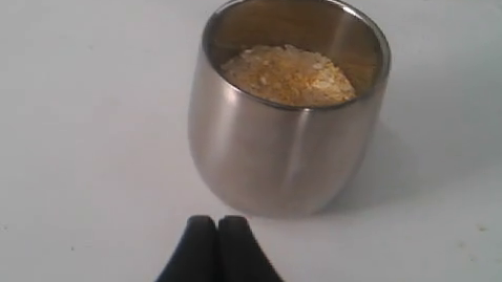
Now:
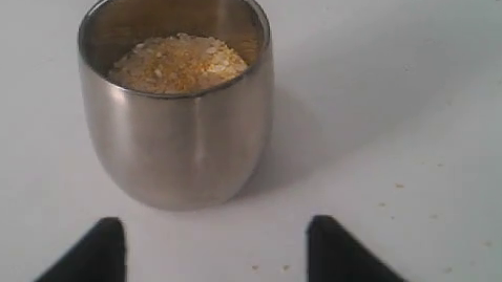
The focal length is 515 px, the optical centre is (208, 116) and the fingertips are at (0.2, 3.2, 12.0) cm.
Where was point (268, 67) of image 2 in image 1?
[381, 94]
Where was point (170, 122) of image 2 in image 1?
[276, 130]
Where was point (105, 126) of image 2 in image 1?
[208, 123]
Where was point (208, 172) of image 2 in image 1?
[299, 184]
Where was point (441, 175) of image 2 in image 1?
out of view
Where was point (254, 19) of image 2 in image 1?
[376, 45]
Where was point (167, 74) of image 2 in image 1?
[272, 82]
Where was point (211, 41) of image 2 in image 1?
[318, 57]
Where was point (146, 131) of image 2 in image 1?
[249, 135]
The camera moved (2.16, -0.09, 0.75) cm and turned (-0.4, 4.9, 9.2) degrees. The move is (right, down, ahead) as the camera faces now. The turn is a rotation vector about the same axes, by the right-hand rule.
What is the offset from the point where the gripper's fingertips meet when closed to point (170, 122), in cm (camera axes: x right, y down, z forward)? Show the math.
Same point in image 1: (276, 130)
Lens distortion: small
With the camera's turn undone = (276, 130) rotated by (0.4, -4.9, -9.2) degrees = (233, 119)
Disparity in x = 233 − 170 = 63 px
Pixels from centre = 233 − 208 = 25 px
Depth = (focal length × move right − pixels from centre × move ahead) / disparity = (515 × 2.16 − 25 × 0.75) / 63 = (1112.4 − 18.75) / 63 = 1093.65 / 63 = 17.4 cm
Right of the camera = (x − centre x) × depth / focal length = (170 − 208) × 17.4 / 515 = -1.3 cm
Down from the camera = (y − centre y) × depth / focal length = (122 − 116) × 17.4 / 515 = 0.2 cm
Offset = (right, down, depth) − fingertips = (-1.3, 0.2, 17.4) − (0.2, 3.2, 12.0) = (-1.5, -3.0, 5.4) cm
If I closed now, would that point be between the fingertips? no
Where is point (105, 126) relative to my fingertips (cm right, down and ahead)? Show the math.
Same point in image 1: (208, 123)
Lens distortion: small
With the camera's turn undone = (208, 123) rotated by (0.4, -4.9, -9.2) degrees = (165, 123)
Disparity in x = 165 − 105 = 60 px
Pixels from centre = 165 − 208 = -43 px
Depth = (focal length × move right − pixels from centre × move ahead) / disparity = (515 × 2.16 − (-43) × 0.75) / 60 = (1112.4 − (-32.25)) / 60 = 1144.65 / 60 = 19.1 cm
Right of the camera = (x − centre x) × depth / focal length = (105 − 208) × 19.1 / 515 = -3.8 cm
Down from the camera = (y − centre y) × depth / focal length = (126 − 116) × 19.1 / 515 = 0.4 cm
Offset = (right, down, depth) − fingertips = (-3.8, 0.4, 19.1) − (0.2, 3.2, 12.0) = (-4.0, -2.8, 7.1) cm
If I closed now, would that point be between the fingertips? no
